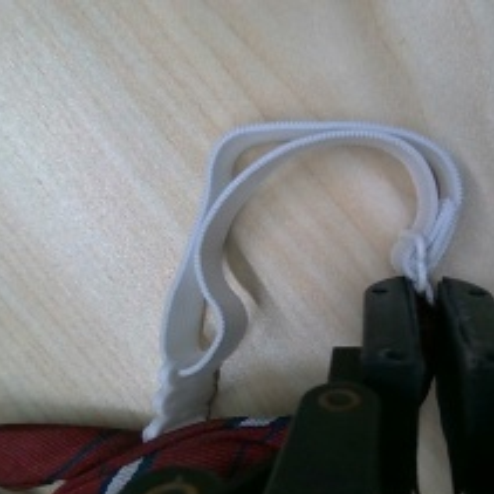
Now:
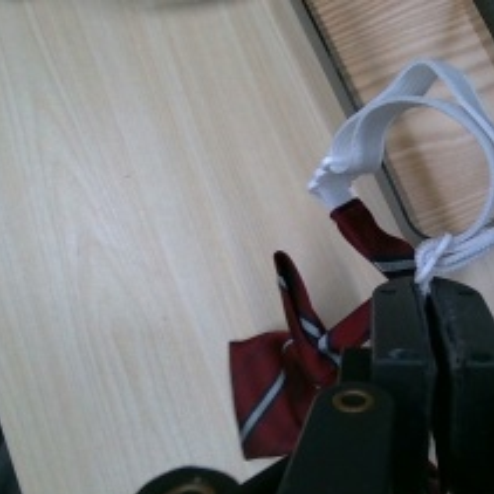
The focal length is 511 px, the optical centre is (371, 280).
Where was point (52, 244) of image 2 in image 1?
out of view
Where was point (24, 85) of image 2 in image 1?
out of view
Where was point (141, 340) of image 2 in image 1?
out of view
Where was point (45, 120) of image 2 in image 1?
out of view
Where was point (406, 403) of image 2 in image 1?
on the gripper
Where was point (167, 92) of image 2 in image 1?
out of view
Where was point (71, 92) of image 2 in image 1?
out of view
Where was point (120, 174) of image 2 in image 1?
out of view
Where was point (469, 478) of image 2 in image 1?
on the gripper
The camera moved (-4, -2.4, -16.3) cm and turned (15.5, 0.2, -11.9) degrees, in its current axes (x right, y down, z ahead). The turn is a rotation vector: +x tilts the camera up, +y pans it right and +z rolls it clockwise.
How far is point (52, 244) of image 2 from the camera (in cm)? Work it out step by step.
Match in image 1: out of view, so can't triangulate
Depth by eye ≈ 27.3 cm
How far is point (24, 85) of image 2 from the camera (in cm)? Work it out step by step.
Match in image 1: out of view, so can't triangulate
Depth by eye ≈ 28.6 cm
